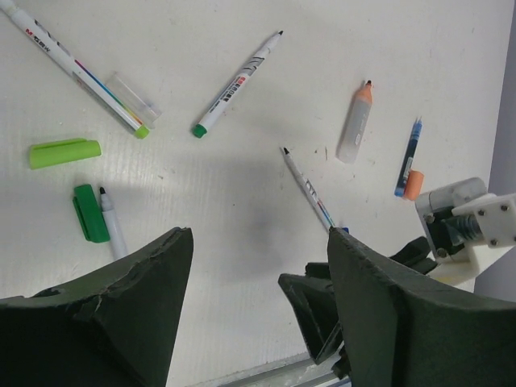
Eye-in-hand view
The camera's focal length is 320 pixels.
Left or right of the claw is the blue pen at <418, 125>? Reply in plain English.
From the hand's current position, the blue pen at <418, 125> is to the right.
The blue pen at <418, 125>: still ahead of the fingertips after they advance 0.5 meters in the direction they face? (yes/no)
No.
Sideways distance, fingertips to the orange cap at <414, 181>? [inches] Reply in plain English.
The TCP must translate sideways to align with the orange cap at <414, 181>, by 8.6 inches right.
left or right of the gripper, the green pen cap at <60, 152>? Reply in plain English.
Relative to the end effector, the green pen cap at <60, 152> falls on the left.
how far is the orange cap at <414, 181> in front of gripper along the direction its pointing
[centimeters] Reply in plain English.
The gripper's remaining advance to be level with the orange cap at <414, 181> is 22.0 centimeters.
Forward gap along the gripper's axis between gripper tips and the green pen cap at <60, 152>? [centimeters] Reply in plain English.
Ignoring sideways offset, the green pen cap at <60, 152> is ahead of the fingertips along the approach axis by 6.7 centimeters.
